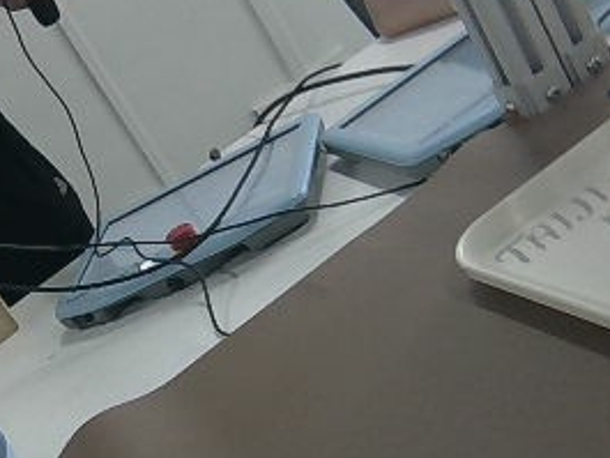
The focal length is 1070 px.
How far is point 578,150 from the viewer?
1.894ft

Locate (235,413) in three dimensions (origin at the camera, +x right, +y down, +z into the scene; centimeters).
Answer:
(-3.5, 9.5, 55.1)

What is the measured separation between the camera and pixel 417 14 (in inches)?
51.97

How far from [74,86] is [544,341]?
2.13 m

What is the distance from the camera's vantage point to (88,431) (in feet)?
1.99

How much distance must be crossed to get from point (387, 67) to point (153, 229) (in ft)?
1.05

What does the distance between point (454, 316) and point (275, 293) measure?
0.39 metres

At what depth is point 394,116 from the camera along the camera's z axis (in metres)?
1.03

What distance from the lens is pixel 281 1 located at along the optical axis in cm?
264.1

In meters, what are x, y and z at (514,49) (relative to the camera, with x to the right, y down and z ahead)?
(0.121, -0.105, 0.652)

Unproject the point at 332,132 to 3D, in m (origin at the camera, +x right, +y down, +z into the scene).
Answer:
(0.026, -0.096, 1.079)

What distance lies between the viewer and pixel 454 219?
2.000ft

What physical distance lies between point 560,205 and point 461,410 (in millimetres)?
147

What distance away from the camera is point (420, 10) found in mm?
1316

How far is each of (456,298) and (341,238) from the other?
1.293ft

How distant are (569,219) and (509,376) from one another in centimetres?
11.2

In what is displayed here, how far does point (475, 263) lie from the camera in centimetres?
53.0

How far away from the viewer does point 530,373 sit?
457mm
